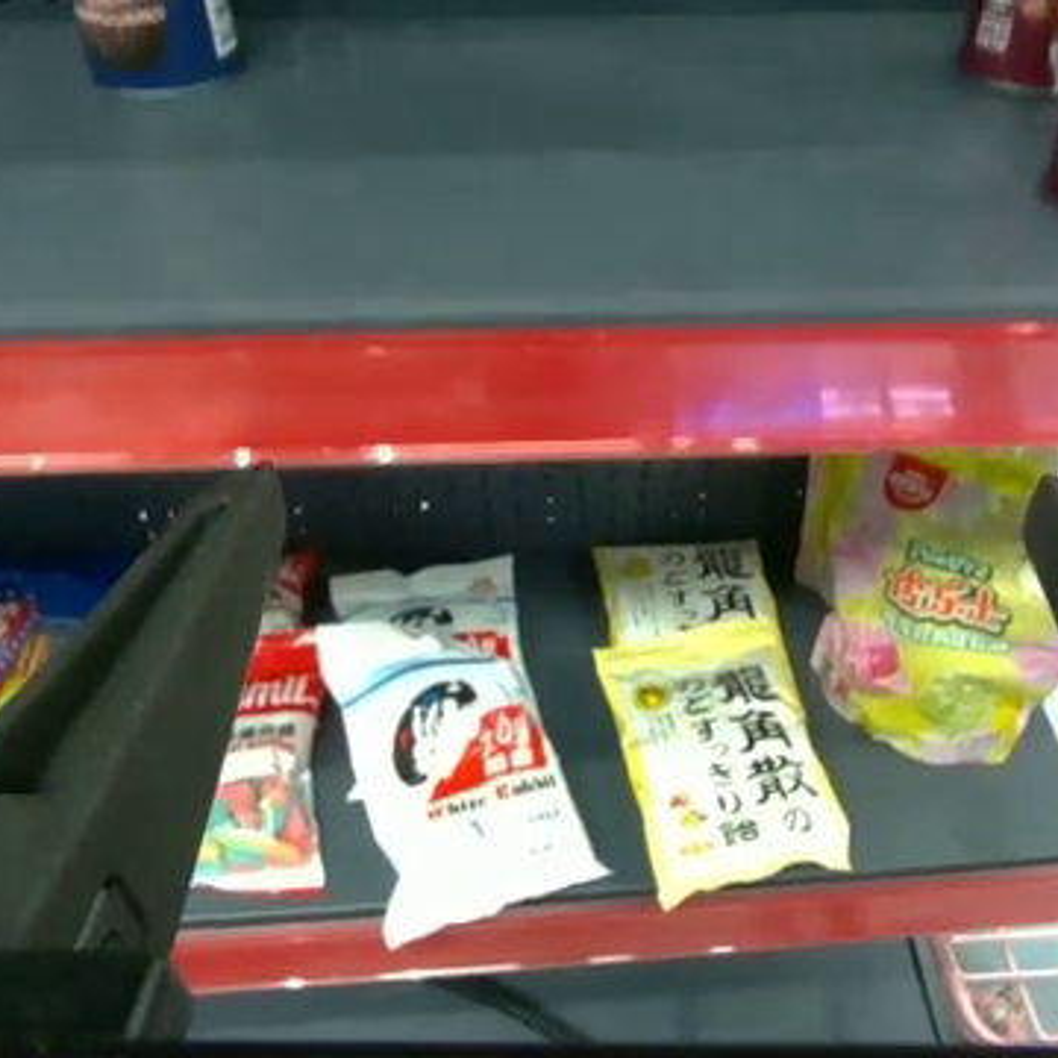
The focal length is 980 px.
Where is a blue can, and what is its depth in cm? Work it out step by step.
Position in the image: (157, 42)
Edge pixels: (83, 45), (239, 45)
Size in pixels = 239 - 83 = 156 px
Physical size ≈ 6.4 cm
Depth = focal length × physical size / size in pixels = 980 × 6.4 / 156 = 40.2 cm
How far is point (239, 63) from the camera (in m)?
0.433
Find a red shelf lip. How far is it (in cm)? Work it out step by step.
Position in the image: (142, 401)
Edge pixels: (589, 330), (591, 457)
Size in pixels = √((591 - 589)² + (457 - 330)²) = 127 px
Physical size ≈ 3.8 cm
Depth = focal length × physical size / size in pixels = 980 × 3.8 / 127 = 29.3 cm
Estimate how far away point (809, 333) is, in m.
0.295
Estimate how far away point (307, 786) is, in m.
0.618
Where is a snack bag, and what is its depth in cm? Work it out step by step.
Position in the image: (477, 824)
Edge pixels: (404, 630), (497, 909)
Size in pixels = √((497 - 404)² + (909 - 630)²) = 294 px
Physical size ≈ 18.1 cm
Depth = focal length × physical size / size in pixels = 980 × 18.1 / 294 = 60.3 cm
